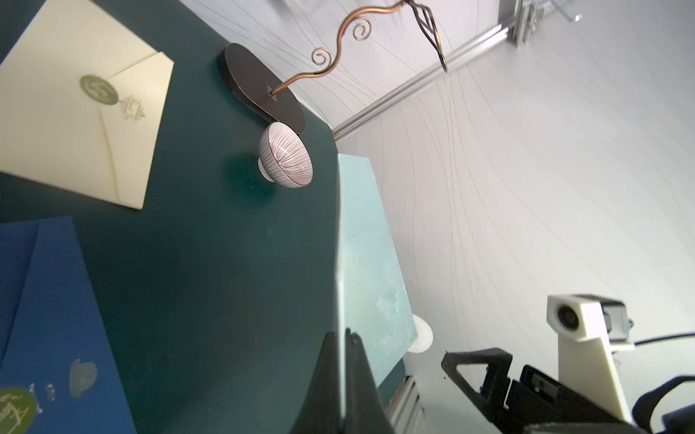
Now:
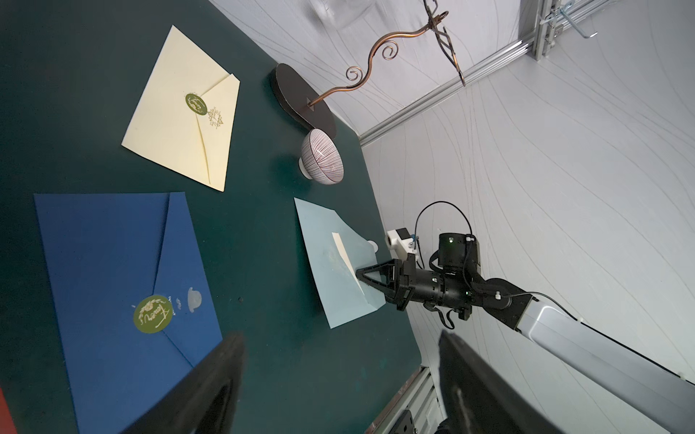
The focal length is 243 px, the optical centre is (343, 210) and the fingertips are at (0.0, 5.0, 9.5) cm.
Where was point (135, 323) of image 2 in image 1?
out of view
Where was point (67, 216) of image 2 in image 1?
out of view
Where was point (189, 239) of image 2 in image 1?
[75, 287]
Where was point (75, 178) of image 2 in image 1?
out of view
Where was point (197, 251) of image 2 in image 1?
[91, 301]
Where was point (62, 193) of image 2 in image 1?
out of view
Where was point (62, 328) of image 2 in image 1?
out of view
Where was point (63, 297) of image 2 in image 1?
out of view
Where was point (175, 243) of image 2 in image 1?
[47, 296]
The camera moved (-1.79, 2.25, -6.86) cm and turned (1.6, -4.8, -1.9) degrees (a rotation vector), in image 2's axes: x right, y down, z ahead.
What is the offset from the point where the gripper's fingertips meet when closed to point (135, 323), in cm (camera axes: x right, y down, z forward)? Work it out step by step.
In image 1: out of view, so can't triangulate
Estimated depth ≈ 20.4 cm
Right of the camera ≈ -17.6 cm
Down from the camera ≈ 9.0 cm
Offset = (right, down, depth) - fingertips = (-17.6, 9.0, 20.4) - (0.0, 5.0, 9.5) = (-17.6, 4.0, 10.9) cm
Would closing now pinch that exact spot? no
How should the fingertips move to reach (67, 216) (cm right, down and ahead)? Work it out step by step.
In image 1: out of view, so can't triangulate
Estimated depth ≈ 19.3 cm
Right of the camera = (x - centre x) × depth / focal length = (67 - 343) × 19.3 / 243 = -21.9 cm
Down from the camera = (y - centre y) × depth / focal length = (216 - 210) × 19.3 / 243 = 0.5 cm
Offset = (right, down, depth) - fingertips = (-21.9, 0.5, 19.3) - (0.0, 5.0, 9.5) = (-21.9, -4.5, 9.8) cm
Would closing now pinch that exact spot? no
